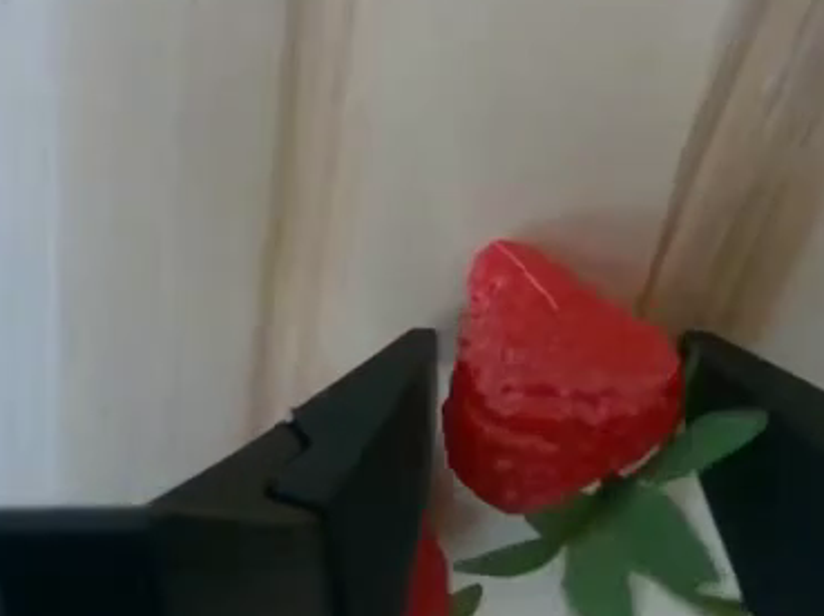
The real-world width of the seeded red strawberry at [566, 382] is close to 2.6 centimetres.
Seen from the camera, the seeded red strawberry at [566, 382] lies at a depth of 8.3 centimetres.
